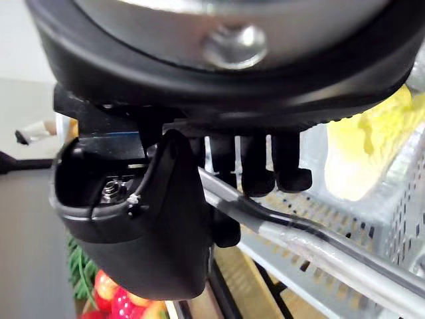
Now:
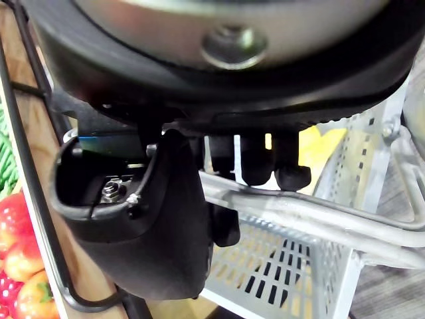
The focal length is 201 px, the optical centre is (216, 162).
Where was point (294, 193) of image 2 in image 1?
moved
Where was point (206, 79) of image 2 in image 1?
moved
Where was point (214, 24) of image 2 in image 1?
moved
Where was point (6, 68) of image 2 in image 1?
hidden
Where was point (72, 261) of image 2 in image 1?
hidden
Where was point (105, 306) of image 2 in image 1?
out of view
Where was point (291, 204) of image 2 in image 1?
moved
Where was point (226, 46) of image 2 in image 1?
moved
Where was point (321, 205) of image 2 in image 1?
moved
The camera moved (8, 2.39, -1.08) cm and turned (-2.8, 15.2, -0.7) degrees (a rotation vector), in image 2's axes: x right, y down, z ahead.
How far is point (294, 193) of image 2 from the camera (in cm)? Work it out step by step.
Match in image 1: it moved, so can't triangulate
Depth by eye ≈ 7.9 cm
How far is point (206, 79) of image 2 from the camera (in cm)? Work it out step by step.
Match in image 1: it moved, so can't triangulate
Depth by eye ≈ 4.6 cm
